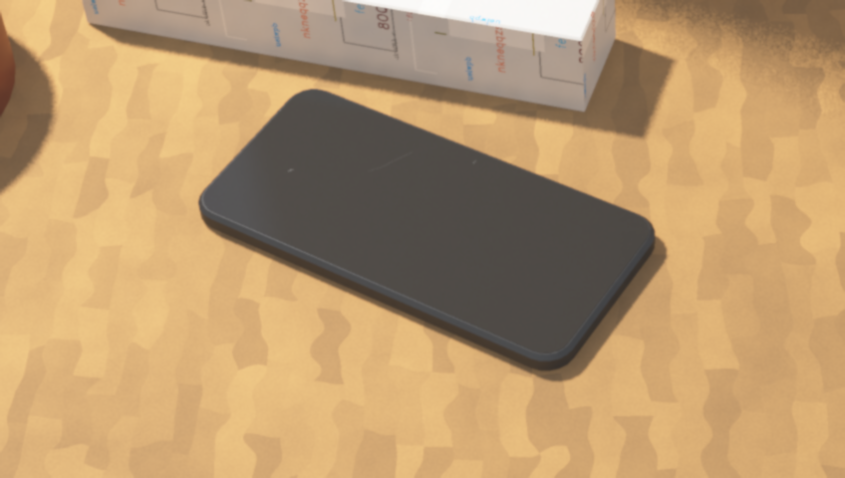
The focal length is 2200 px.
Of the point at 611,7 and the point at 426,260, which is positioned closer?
the point at 426,260

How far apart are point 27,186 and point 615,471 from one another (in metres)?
0.247

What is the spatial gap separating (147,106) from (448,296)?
156mm

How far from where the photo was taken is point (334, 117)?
792 mm

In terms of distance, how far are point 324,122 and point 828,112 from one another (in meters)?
0.181

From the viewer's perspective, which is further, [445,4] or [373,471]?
[445,4]

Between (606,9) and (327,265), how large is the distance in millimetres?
145

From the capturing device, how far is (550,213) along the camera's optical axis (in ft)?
2.464

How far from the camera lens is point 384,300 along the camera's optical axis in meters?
0.737

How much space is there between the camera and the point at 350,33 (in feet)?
2.641

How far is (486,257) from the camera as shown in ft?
2.427

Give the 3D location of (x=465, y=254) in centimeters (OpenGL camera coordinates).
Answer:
(1.5, -0.5, -74.1)

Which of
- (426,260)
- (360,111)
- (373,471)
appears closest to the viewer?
(373,471)

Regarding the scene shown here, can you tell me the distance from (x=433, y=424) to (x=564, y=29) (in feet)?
0.515

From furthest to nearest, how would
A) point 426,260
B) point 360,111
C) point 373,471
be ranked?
point 360,111, point 426,260, point 373,471

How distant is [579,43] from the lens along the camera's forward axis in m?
0.770

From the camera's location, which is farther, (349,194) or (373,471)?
(349,194)

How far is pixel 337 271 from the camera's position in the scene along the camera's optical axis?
29.22 inches

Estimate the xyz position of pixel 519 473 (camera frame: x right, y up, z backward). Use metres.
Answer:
(0.030, -0.073, -0.688)

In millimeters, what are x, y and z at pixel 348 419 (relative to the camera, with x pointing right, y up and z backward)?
(-24, -58, -708)

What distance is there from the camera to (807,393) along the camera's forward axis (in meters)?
0.700

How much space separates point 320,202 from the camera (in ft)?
2.504
